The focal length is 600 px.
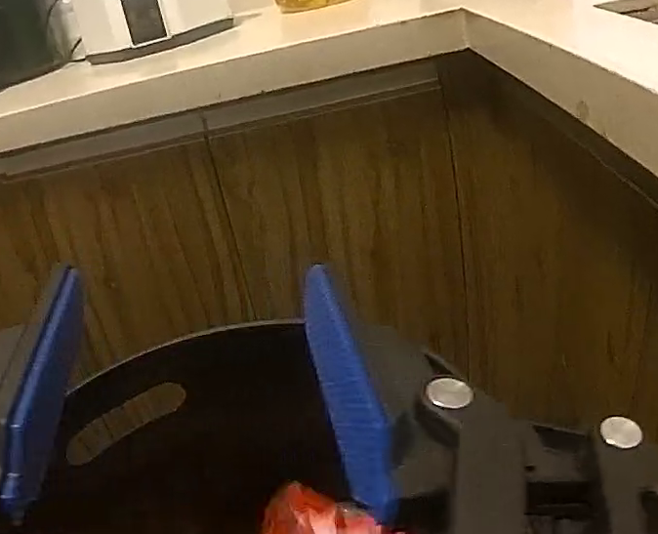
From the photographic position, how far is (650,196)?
36.4 centimetres

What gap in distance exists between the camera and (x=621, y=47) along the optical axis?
0.364m

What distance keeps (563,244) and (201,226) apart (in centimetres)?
45.0

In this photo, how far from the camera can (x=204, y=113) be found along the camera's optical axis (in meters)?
0.701

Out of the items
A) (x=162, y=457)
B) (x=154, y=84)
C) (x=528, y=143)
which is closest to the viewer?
(x=162, y=457)

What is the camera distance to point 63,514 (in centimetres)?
28.7

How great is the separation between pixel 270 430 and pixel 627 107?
279mm

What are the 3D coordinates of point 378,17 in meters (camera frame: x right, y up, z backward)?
(0.068, 0.297, -0.689)

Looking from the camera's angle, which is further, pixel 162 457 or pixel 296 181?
pixel 296 181

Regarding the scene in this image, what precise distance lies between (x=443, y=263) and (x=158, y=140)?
412 mm

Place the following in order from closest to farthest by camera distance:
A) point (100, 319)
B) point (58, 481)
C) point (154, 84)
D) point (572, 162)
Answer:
point (58, 481), point (572, 162), point (154, 84), point (100, 319)

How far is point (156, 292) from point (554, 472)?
0.784 meters

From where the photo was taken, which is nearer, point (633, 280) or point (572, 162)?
point (633, 280)

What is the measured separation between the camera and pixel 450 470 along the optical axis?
7.8 centimetres

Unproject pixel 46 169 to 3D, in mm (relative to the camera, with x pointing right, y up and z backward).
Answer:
(-369, 121, -724)

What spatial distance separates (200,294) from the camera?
2.692ft

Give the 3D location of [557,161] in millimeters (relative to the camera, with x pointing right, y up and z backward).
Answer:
(219, 88, -537)

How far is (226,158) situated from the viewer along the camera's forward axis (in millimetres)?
730

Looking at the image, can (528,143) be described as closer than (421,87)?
Yes

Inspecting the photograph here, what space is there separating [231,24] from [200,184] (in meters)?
0.356

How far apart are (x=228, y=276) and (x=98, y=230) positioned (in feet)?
0.615

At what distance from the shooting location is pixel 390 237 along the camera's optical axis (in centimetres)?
79.5

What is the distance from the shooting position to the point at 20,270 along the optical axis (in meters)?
0.796
